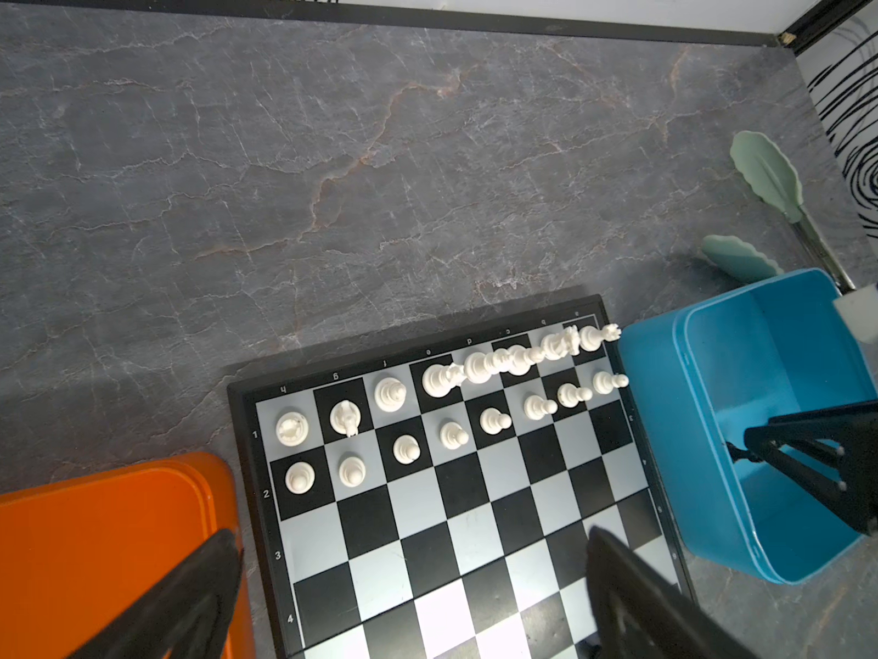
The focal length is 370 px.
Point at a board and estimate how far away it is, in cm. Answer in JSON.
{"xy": [434, 561], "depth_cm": 22.5}
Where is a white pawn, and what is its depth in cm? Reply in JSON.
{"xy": [573, 394], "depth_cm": 25.8}
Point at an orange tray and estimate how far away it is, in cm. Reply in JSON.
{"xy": [17, 570], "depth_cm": 18.4}
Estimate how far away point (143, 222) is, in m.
0.233
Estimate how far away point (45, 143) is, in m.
0.227
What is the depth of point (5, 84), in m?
0.228
